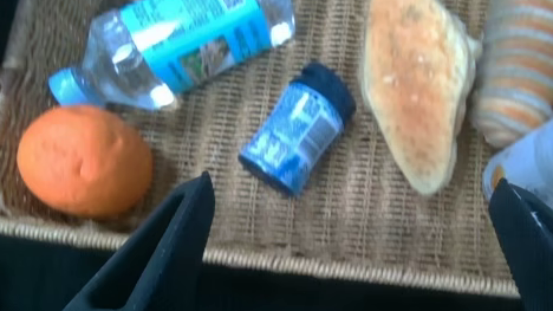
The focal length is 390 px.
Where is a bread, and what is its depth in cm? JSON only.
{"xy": [422, 51], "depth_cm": 24.9}
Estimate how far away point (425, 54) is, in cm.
24.8
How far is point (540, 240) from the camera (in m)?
0.097
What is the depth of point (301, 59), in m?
0.308
